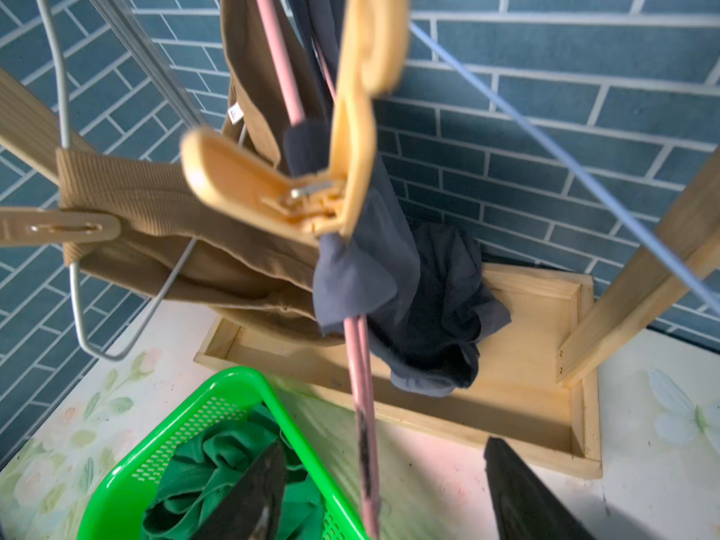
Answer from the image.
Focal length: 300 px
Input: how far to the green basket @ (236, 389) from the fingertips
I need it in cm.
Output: 39.8 cm
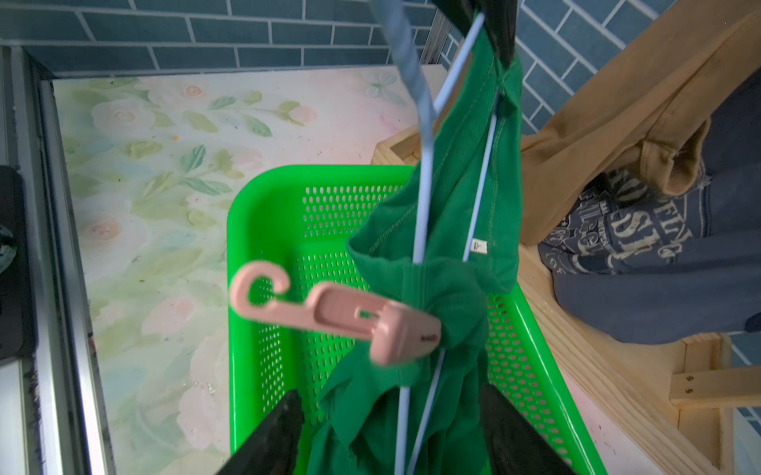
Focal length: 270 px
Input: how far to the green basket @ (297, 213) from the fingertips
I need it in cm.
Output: 23.7 cm
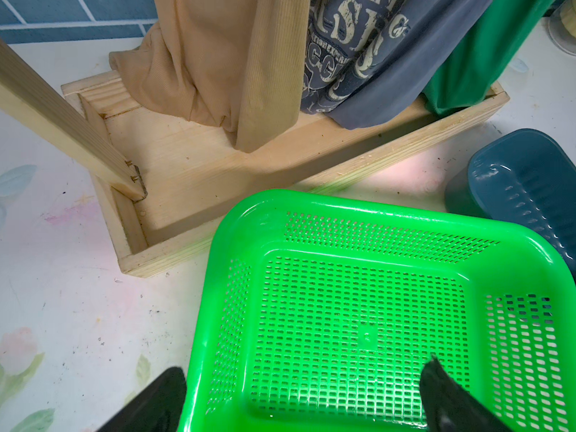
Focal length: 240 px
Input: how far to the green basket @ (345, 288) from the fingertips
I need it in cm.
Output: 22.8 cm
